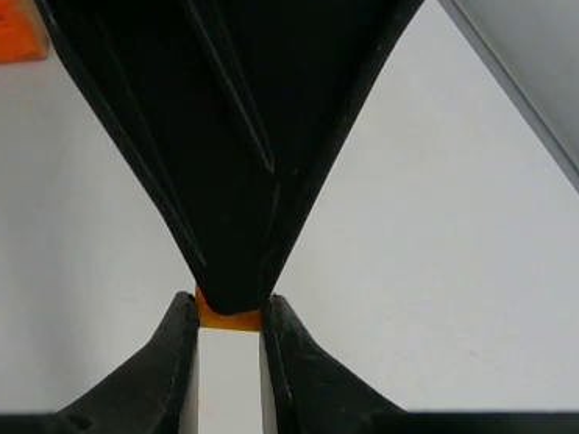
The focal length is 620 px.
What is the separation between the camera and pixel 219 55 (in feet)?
0.342

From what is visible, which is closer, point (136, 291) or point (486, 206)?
point (136, 291)

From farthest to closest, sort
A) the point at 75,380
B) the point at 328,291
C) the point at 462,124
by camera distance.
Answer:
1. the point at 462,124
2. the point at 328,291
3. the point at 75,380

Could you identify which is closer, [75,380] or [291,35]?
[291,35]

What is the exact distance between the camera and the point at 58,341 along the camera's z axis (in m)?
0.312

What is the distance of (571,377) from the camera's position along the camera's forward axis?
0.421 metres

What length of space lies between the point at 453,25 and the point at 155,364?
1.784 ft

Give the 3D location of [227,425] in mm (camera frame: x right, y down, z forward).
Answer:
(-33, 110, 323)

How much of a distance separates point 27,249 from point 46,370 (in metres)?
0.070

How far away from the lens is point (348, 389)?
3.55 inches

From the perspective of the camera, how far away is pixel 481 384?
39.3cm

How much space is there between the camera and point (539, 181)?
19.99 inches

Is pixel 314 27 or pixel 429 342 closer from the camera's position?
pixel 314 27

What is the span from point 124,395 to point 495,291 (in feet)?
1.271

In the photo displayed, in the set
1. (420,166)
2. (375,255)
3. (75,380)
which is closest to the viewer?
(75,380)

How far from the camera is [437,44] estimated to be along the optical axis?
0.554 meters

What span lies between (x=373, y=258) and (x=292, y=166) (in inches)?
11.83

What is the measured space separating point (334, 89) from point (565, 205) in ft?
1.467

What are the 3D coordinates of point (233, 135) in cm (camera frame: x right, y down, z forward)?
(-1.1, -1.5, 11.5)

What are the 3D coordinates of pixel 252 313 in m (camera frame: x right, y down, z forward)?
(-0.009, 0.022, 0.138)

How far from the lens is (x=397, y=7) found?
0.101 m

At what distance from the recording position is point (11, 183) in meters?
0.346
